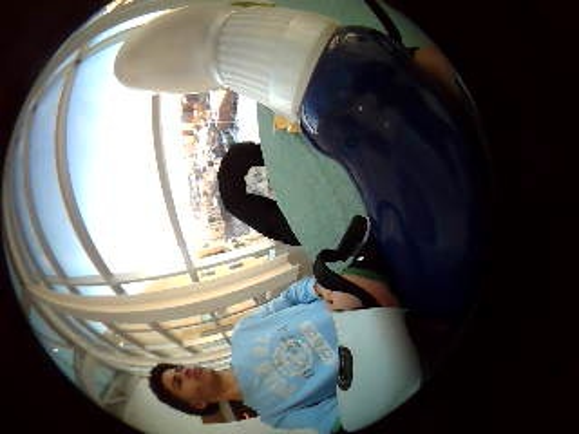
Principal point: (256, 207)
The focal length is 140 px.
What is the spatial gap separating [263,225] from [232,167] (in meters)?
0.35

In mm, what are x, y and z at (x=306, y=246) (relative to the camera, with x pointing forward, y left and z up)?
(350, -132, -105)

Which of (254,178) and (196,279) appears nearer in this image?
(254,178)

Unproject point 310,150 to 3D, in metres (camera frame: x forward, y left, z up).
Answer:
(0.278, -0.115, 0.122)

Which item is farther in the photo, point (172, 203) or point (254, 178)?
point (172, 203)

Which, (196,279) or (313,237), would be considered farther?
(196,279)

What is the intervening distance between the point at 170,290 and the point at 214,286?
0.49 meters

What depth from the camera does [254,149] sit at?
29.72 inches

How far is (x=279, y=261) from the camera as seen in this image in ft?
5.37

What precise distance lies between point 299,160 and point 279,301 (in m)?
0.54

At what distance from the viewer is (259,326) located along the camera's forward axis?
1.317ft

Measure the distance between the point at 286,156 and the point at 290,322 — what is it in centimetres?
49.2

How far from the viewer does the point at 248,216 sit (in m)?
0.72

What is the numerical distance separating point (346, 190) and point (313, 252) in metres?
0.18

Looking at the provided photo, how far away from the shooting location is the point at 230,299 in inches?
49.91

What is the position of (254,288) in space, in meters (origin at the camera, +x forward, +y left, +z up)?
(1.361, 0.026, -0.866)

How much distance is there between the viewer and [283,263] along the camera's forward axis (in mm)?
1645

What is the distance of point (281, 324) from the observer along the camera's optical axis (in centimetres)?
35.8

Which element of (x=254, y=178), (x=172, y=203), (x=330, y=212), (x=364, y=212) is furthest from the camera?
(x=172, y=203)

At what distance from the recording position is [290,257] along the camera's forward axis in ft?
5.60

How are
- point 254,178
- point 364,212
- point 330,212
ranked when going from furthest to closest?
1. point 254,178
2. point 330,212
3. point 364,212

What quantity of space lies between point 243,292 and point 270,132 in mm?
1458

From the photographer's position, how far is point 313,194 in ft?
0.97
